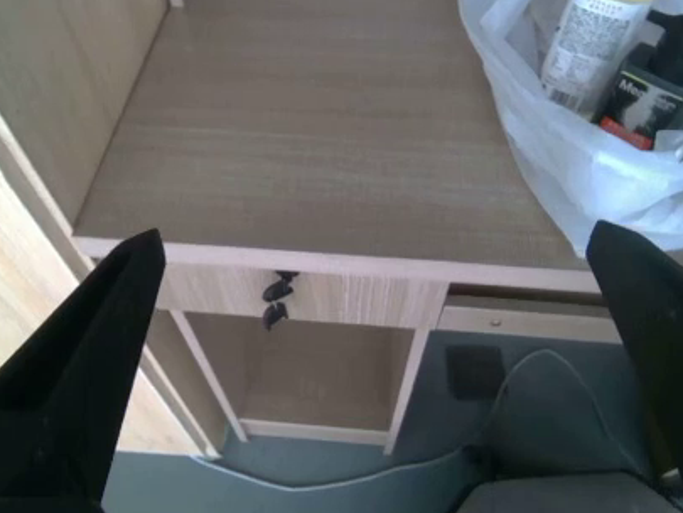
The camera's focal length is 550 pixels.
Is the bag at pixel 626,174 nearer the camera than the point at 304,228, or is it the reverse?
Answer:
The bag at pixel 626,174
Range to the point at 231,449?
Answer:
106.4 cm
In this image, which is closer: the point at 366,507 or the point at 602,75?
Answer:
The point at 602,75
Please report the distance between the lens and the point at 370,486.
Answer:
102.8 cm
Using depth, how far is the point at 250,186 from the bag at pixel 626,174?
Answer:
28.9 cm
